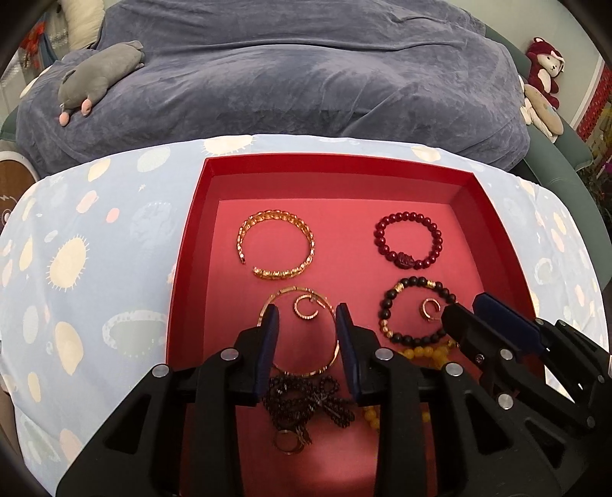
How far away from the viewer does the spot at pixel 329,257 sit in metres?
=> 0.178 m
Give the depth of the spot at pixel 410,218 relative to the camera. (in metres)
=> 0.200 m
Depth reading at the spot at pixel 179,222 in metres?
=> 0.183 m
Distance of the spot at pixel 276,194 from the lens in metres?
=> 0.196 m
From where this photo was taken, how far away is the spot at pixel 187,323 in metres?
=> 0.115 m
